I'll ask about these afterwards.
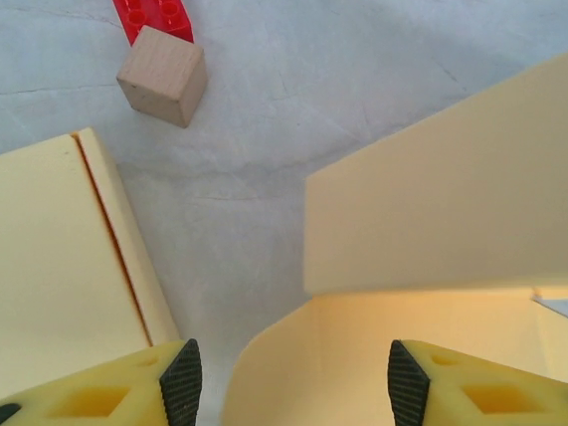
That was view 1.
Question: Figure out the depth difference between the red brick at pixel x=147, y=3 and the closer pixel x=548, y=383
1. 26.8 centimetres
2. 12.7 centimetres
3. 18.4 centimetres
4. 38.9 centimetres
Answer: 2

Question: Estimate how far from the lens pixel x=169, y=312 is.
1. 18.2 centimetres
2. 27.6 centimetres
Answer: 1

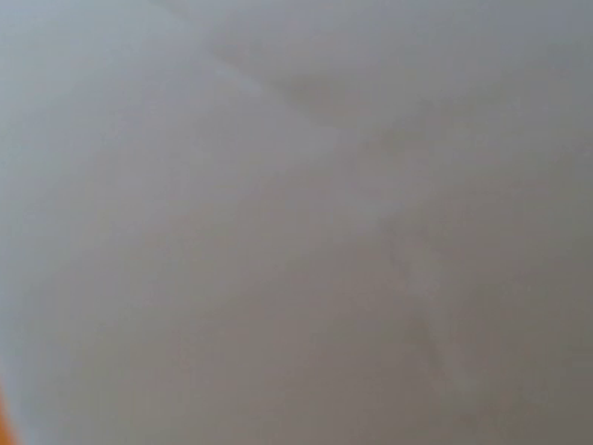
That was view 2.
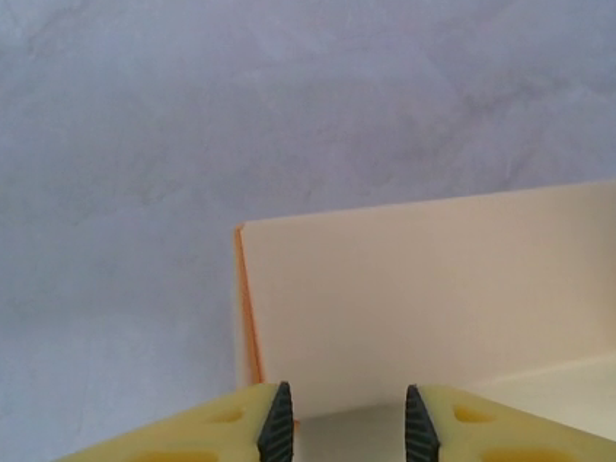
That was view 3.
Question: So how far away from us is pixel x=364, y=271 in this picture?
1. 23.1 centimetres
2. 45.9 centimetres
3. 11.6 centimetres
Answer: 3

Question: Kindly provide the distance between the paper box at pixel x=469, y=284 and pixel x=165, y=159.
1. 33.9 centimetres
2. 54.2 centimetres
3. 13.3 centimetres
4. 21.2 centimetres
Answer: 3

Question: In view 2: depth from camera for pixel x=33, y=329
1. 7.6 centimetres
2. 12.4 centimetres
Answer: 2

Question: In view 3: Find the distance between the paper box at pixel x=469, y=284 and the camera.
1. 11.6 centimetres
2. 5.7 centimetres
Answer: 1

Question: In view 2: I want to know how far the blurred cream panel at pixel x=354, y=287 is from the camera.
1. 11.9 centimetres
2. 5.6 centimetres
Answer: 1

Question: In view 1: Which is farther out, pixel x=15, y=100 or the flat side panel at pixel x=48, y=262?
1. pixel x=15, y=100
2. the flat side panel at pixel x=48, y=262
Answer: 1

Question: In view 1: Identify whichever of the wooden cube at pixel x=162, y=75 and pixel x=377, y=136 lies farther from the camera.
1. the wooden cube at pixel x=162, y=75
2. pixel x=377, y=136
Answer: 2

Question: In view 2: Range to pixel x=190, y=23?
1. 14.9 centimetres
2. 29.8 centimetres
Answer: 1

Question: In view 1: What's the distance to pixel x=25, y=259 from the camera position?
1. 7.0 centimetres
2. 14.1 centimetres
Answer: 2

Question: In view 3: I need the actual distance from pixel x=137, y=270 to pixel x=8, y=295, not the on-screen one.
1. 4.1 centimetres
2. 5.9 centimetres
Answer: 1

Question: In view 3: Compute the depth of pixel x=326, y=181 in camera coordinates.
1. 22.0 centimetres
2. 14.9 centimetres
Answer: 1

